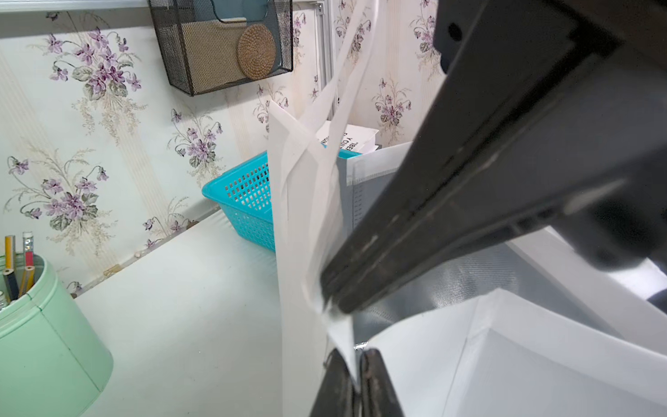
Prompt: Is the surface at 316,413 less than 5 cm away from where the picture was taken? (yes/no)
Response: No

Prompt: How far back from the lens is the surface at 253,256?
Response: 56 cm

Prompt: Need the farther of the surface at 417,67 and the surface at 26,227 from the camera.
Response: The surface at 417,67

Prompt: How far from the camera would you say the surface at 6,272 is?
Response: 30 cm

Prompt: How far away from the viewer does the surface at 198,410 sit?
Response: 36 cm

